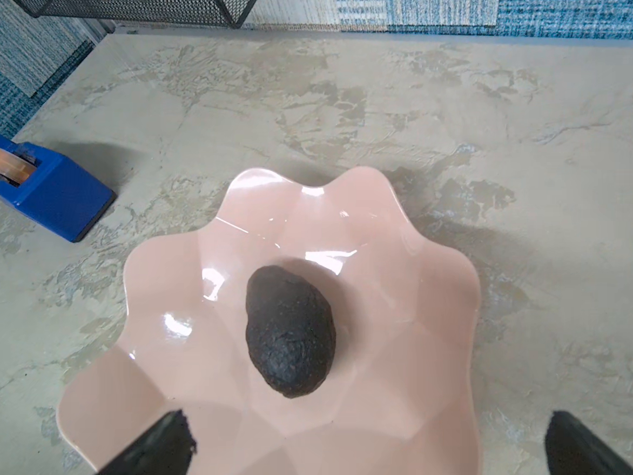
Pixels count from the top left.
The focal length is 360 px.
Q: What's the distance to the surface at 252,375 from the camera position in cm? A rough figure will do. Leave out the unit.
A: 28
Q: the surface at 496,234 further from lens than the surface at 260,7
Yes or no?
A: no
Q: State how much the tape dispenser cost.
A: Can't tell from the photo.
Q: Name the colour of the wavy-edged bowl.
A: The wavy-edged bowl is light pink.
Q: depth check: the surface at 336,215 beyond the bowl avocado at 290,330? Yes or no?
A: yes
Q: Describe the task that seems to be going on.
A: The gripper seems to be either reaching for the dark, avocado-like object in the bowl or moving away after placing it there.
